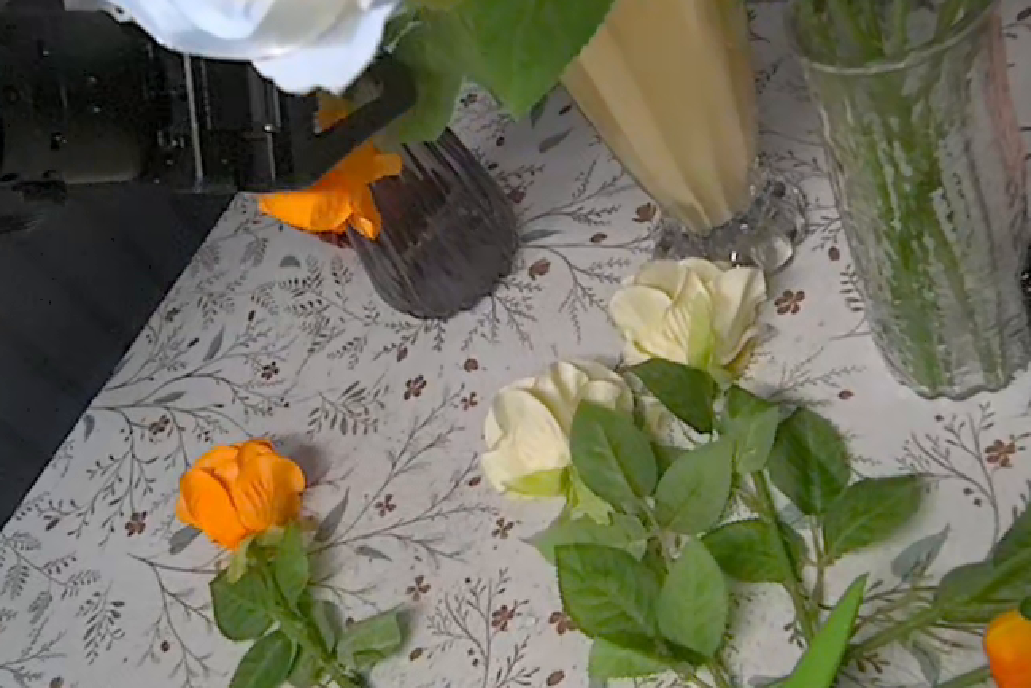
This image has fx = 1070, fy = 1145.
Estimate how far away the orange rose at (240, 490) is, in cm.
58.7
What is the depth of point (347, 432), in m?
0.672
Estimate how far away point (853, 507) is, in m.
0.484
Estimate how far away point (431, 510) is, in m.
0.607
